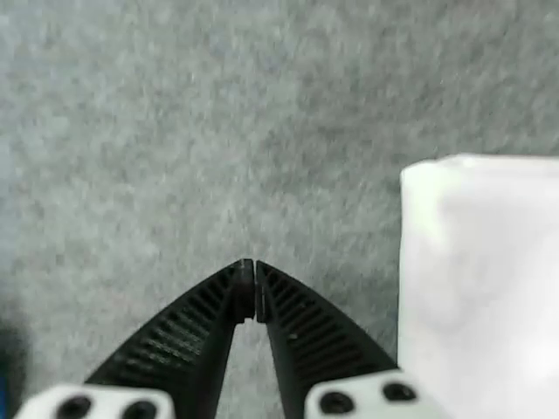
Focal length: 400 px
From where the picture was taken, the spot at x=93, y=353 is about 179 millimetres away.
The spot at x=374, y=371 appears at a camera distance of 81 millimetres.
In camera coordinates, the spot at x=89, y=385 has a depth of 77 millimetres.
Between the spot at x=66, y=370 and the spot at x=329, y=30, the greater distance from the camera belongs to the spot at x=66, y=370.
